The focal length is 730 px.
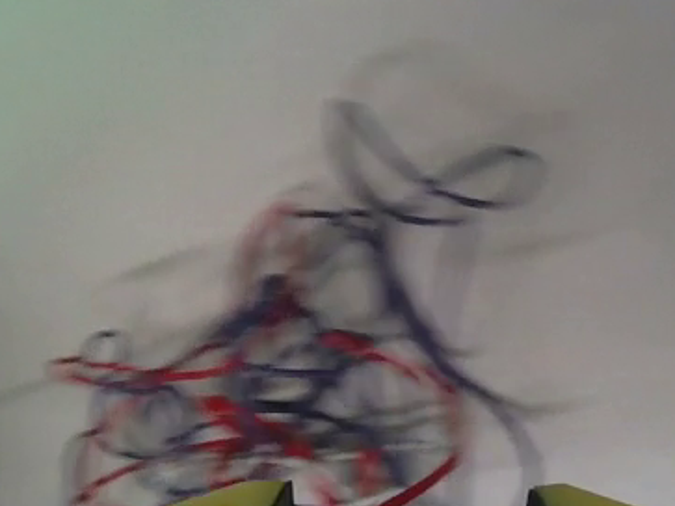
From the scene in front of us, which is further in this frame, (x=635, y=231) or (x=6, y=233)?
(x=6, y=233)

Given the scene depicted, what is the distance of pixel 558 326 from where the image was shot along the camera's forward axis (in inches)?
6.58

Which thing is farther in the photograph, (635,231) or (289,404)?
(289,404)

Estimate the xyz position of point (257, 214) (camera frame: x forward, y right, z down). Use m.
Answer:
(0.202, -0.021, -0.010)

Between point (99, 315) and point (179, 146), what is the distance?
0.059 m

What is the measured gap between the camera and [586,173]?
0.163 meters

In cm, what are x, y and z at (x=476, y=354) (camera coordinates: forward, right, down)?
(17.7, 3.4, 2.5)

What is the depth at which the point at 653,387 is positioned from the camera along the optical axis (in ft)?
0.519

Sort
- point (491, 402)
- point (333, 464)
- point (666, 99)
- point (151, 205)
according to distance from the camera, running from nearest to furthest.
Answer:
point (666, 99), point (491, 402), point (333, 464), point (151, 205)

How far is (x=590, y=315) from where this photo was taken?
0.164m

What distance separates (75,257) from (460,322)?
12.5 cm

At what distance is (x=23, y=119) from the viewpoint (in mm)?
239

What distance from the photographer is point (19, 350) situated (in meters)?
0.246

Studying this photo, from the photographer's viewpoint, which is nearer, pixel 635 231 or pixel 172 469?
pixel 635 231

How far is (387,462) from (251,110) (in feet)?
0.330

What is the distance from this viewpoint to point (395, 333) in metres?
0.186

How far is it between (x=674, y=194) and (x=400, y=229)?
65 mm

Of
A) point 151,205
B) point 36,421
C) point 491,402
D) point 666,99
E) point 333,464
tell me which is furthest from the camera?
point 36,421

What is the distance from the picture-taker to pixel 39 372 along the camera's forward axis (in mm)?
242

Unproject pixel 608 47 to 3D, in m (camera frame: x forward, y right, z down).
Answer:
(0.159, 0.061, -0.046)

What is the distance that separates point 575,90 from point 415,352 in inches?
2.92

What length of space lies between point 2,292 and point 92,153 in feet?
0.195

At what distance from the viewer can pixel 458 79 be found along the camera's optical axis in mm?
175
